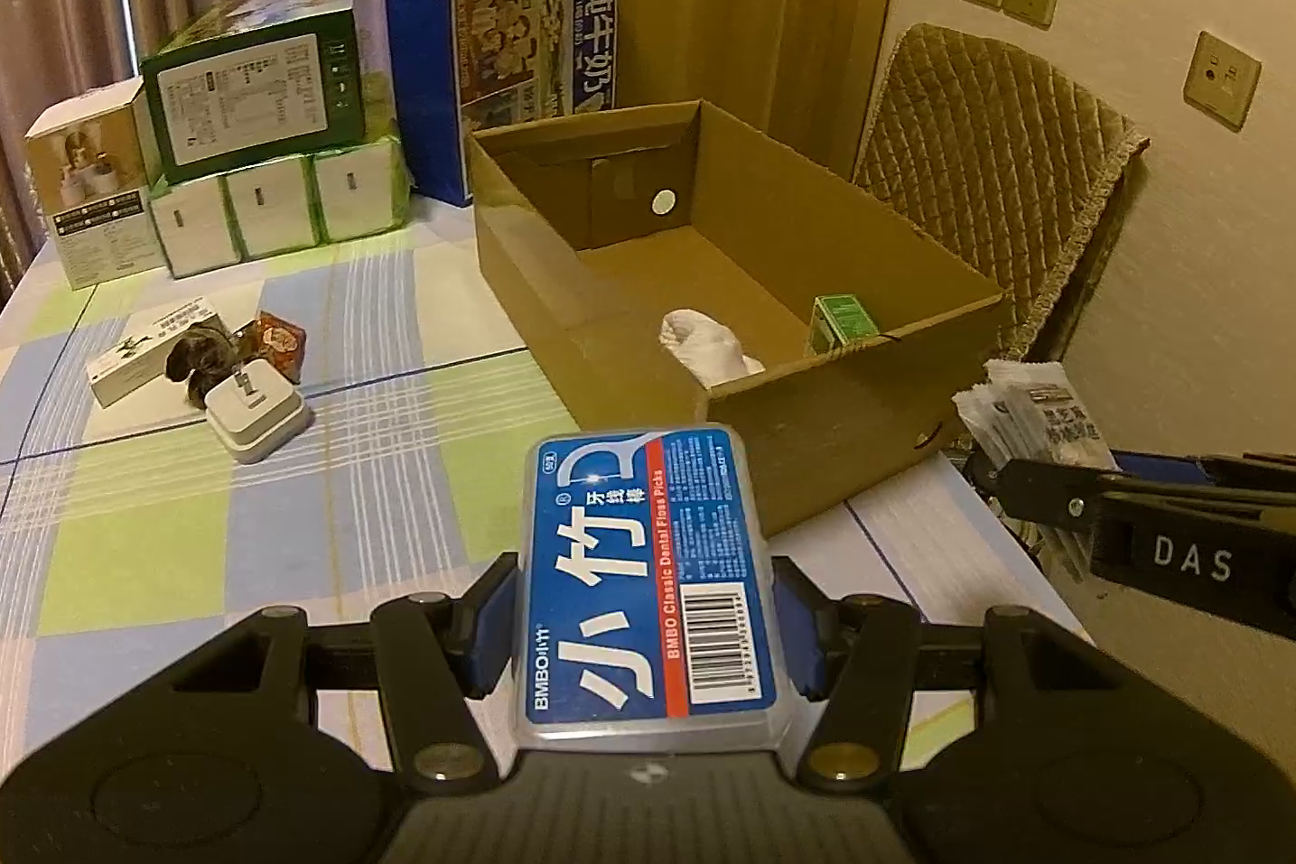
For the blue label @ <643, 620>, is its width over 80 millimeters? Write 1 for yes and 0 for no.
0

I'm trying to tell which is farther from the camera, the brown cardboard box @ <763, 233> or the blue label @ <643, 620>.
the brown cardboard box

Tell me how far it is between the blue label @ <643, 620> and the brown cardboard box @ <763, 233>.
46.8 centimeters

